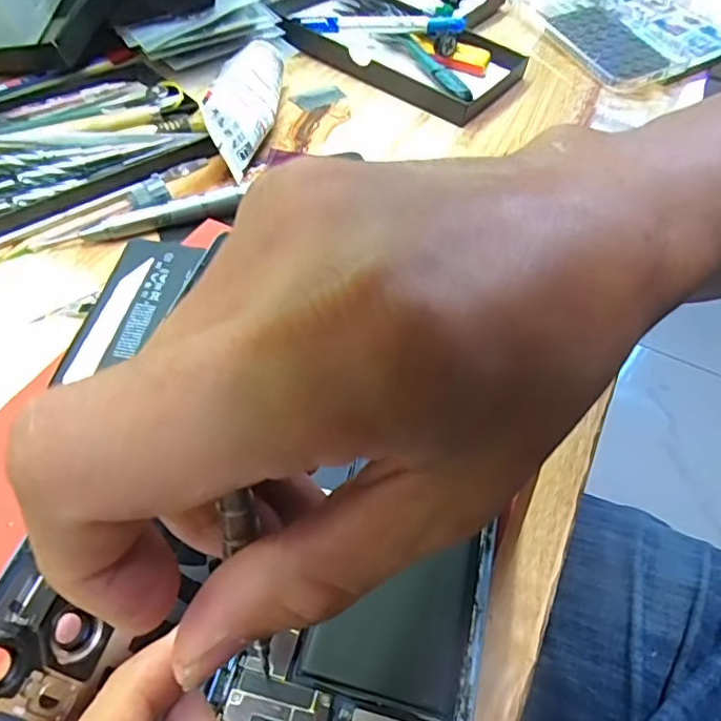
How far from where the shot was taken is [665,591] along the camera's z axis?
38.2 centimetres

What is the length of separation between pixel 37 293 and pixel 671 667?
0.414 meters

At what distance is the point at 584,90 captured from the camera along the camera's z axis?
46.9cm

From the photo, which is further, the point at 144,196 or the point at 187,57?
the point at 187,57

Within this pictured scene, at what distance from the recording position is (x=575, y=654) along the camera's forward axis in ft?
1.266

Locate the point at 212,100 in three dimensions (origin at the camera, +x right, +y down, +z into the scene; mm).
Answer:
(-80, -142, 330)

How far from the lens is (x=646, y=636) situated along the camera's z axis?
0.372 metres

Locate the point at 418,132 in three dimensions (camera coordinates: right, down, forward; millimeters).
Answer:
(44, -171, 450)

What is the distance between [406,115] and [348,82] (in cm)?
5.1

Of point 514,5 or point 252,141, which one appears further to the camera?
point 514,5

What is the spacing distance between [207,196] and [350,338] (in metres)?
0.271

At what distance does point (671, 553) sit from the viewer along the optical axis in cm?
40.0

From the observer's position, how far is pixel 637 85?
469 millimetres

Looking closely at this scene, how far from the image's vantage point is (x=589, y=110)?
457mm

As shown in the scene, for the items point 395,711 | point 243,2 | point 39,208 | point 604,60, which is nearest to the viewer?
point 395,711

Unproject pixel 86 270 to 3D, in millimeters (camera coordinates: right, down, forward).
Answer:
(-134, -44, 296)

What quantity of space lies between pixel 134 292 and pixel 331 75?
26.3cm

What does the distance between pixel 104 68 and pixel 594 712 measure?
51.2 centimetres

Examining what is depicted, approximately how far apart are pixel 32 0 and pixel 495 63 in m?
0.323

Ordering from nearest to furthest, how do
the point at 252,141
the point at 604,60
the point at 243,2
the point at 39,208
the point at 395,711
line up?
the point at 395,711
the point at 39,208
the point at 252,141
the point at 243,2
the point at 604,60

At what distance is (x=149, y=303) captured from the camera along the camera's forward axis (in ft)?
0.886

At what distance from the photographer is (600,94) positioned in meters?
0.466

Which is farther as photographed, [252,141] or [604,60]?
[604,60]
